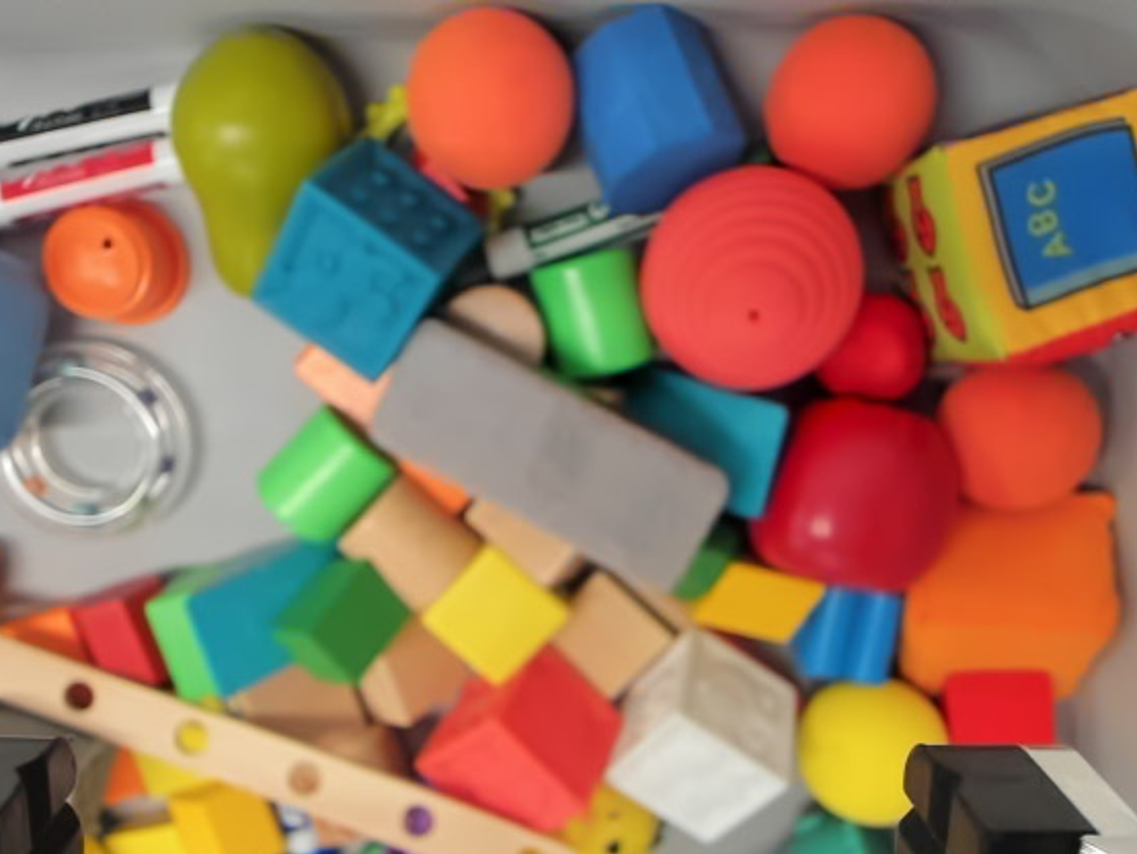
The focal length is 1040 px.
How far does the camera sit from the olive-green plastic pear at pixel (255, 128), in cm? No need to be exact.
36 cm

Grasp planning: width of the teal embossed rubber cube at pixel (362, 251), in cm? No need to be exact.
6 cm

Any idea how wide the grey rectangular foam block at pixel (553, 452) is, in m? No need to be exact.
0.05 m

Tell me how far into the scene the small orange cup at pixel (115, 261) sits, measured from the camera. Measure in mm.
402 mm

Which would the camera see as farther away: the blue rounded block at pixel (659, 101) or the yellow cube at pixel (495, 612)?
the yellow cube

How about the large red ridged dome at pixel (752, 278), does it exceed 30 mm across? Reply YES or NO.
YES

